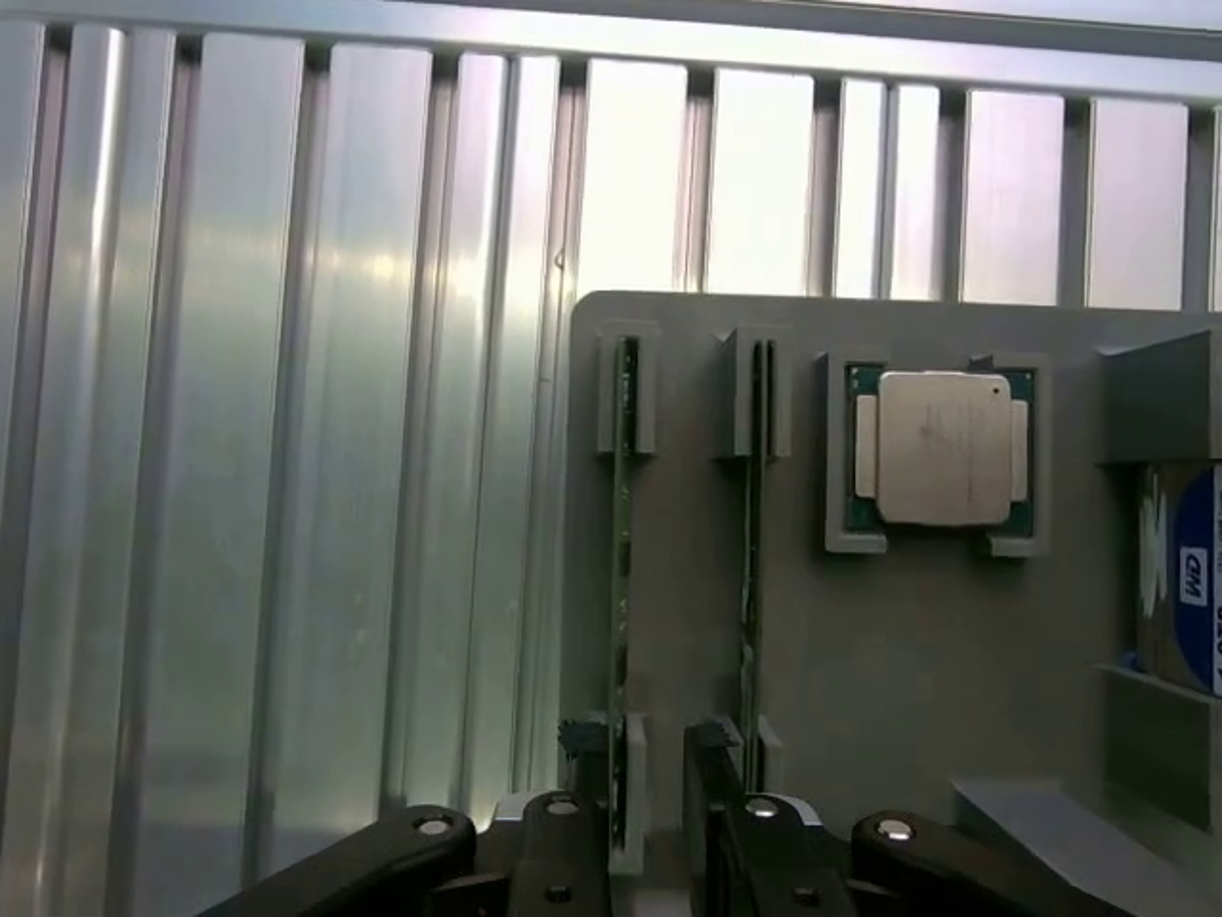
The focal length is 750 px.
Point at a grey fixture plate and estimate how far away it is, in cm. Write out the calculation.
Position in the image: (930, 660)
Endpoints: (565, 558), (1134, 576)
Size in pixels = sqrt((1134 - 565)**2 + (576 - 558)**2) = 569 px
Actual size ~ 17.0 cm
Depth = focal length * actual size / size in pixels = 750 * 17.0 / 569 = 22.4 cm
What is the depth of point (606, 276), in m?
0.230
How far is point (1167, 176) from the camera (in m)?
0.235
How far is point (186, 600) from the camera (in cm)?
22.4
